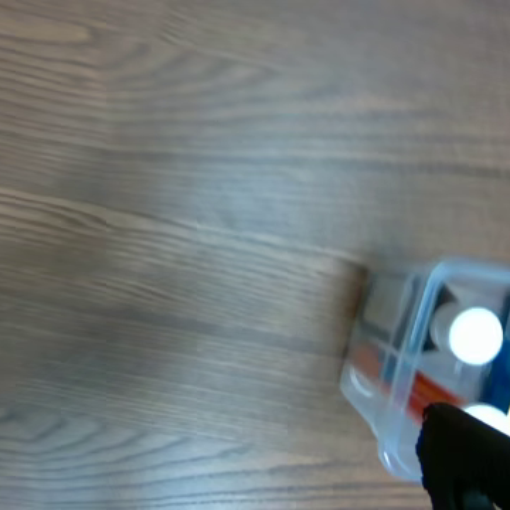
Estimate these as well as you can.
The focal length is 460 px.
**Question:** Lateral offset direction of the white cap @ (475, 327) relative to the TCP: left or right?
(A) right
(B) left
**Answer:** A

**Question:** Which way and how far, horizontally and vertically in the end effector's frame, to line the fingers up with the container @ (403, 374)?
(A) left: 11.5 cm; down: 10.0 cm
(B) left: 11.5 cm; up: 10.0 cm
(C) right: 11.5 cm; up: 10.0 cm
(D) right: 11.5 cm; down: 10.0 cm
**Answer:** D

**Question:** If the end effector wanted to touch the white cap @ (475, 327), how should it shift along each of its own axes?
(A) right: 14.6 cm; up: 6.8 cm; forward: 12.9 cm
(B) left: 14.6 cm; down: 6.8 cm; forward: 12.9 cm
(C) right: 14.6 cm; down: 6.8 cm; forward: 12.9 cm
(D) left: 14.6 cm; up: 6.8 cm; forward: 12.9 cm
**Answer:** C

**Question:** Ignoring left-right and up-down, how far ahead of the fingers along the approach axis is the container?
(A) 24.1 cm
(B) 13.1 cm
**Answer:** B

